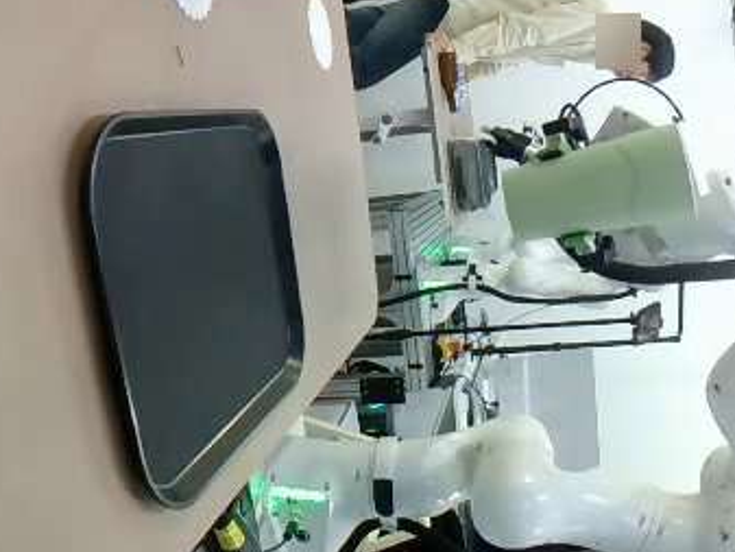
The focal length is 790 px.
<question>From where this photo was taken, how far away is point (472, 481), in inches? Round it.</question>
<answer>approx. 40 inches</answer>
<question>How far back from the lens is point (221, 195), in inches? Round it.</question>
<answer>approx. 25 inches</answer>
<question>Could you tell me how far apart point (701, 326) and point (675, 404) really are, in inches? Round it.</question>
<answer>approx. 15 inches</answer>
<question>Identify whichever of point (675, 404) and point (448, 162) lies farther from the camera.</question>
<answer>point (675, 404)</answer>
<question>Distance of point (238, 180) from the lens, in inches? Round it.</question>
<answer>approx. 27 inches</answer>
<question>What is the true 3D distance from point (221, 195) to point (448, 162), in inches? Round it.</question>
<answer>approx. 72 inches</answer>
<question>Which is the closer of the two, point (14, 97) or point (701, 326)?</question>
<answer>point (14, 97)</answer>
